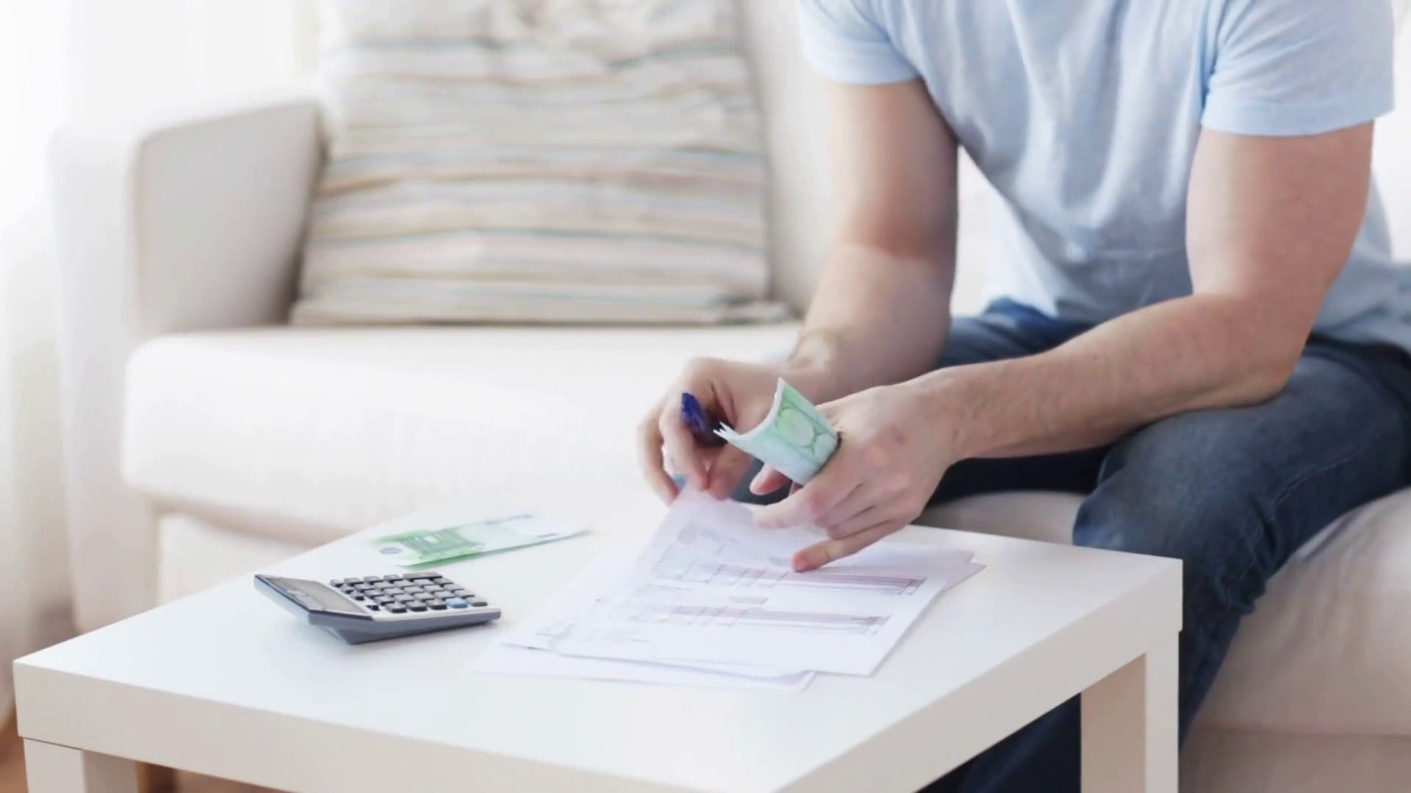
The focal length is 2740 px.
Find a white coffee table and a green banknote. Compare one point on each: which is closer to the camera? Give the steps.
White coffee table: at (608, 728), depth: about 155.4 cm
Green banknote: at (472, 540), depth: about 191.4 cm
Compare the depths: 155.4 < 191.4
Answer: white coffee table
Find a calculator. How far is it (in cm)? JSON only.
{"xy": [380, 606], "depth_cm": 172.7}
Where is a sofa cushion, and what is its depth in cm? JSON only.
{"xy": [395, 415], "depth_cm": 254.7}
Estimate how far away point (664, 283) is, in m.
2.905
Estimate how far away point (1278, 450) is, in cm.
196.3
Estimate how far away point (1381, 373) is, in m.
2.140
